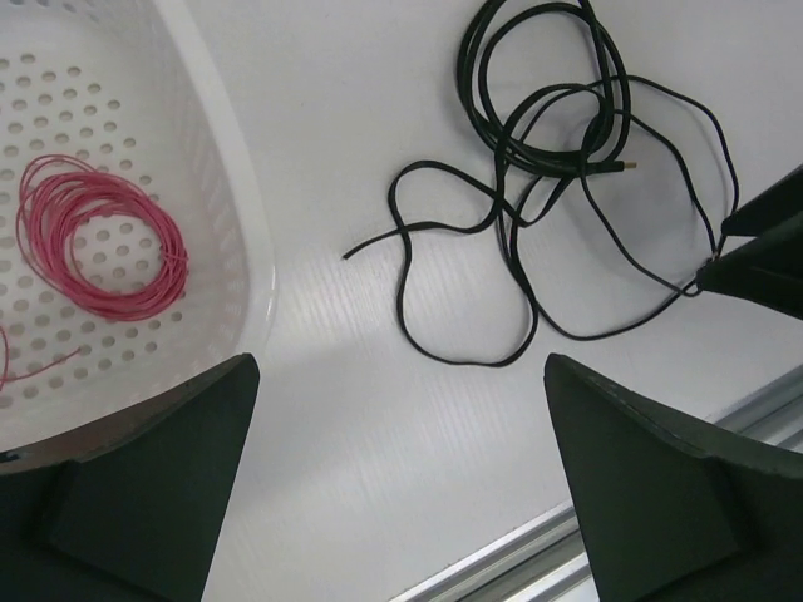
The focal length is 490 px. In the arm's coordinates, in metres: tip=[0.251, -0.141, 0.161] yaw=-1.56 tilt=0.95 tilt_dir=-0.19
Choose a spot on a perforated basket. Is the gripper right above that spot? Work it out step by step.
Perforated basket: at (109, 82)
Spot straight below the gripper: (333, 347)
Offset right in the picture: about -0.121 m
Offset up in the picture: about 0.142 m
Picture right, in the arm's axes = (cos(yaw), sin(yaw)) = (cos(-1.56), sin(-1.56)) = (0.011, -1.000)
Picture up, in the arm's axes = (-sin(yaw), cos(yaw)) = (1.000, 0.011)
Move = offset right * picture right + offset up * picture up = -0.121 * (0.011, -1.000) + 0.142 * (1.000, 0.011) = (0.141, 0.123) m
New position = tip + move = (0.251, -0.141) + (0.141, 0.123) = (0.392, -0.018) m
Distance to move = sqrt(0.141^2 + 0.123^2) = 0.187 m
Lined up (within 0.02 m)? 0.187 >= 0.02, so no
